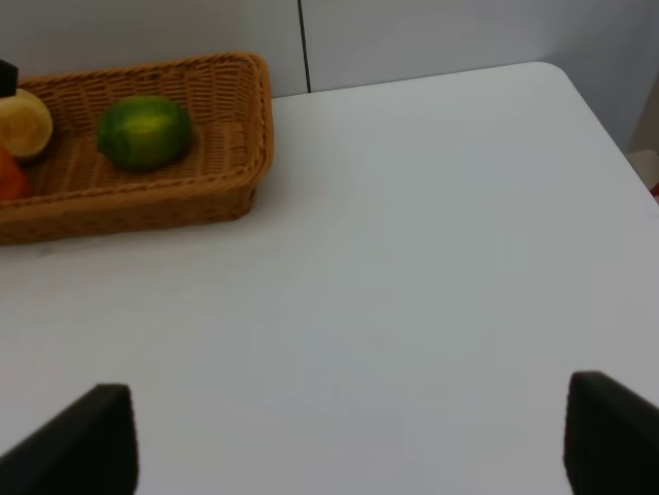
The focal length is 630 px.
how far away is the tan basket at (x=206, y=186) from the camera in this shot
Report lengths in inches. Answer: Approximately 19.0 inches
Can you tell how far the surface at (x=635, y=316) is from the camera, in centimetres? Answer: Approximately 44.7 centimetres
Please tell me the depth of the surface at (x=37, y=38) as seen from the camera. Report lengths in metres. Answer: Approximately 0.601 metres
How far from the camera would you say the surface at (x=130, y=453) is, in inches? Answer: Approximately 4.6 inches
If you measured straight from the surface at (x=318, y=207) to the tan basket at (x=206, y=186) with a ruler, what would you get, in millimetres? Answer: Approximately 107 millimetres
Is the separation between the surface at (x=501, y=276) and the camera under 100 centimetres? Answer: Yes
